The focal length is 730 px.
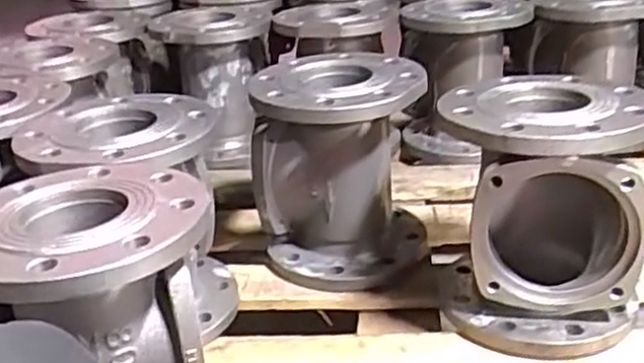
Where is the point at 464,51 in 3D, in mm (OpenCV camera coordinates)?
(202, -185, 1050)

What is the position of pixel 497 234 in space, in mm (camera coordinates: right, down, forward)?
(200, 61, 847)

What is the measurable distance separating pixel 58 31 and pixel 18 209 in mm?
643

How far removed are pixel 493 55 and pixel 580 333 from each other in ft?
1.692

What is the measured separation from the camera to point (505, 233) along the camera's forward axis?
84.2 centimetres

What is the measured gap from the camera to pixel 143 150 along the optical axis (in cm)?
65.8

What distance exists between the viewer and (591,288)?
2.259ft

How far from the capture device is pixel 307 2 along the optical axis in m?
1.214

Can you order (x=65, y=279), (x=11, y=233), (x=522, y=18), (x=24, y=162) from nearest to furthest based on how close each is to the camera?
(x=65, y=279)
(x=11, y=233)
(x=24, y=162)
(x=522, y=18)

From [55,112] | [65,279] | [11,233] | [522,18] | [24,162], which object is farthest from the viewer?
[522,18]

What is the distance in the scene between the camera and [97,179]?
1.959ft

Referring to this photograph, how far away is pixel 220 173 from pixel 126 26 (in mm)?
269

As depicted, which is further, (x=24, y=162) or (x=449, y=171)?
(x=449, y=171)

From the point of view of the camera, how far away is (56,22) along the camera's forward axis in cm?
114.9

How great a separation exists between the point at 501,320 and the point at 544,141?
201mm

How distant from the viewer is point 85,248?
0.485m

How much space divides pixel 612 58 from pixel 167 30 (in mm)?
644

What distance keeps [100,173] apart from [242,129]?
0.588m

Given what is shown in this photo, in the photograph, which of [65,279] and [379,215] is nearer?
[65,279]

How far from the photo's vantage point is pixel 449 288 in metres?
0.793

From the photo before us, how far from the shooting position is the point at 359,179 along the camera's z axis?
81.3 cm

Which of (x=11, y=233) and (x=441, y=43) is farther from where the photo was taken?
(x=441, y=43)

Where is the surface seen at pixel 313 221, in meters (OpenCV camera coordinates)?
(-0.009, 0.046, 0.842)
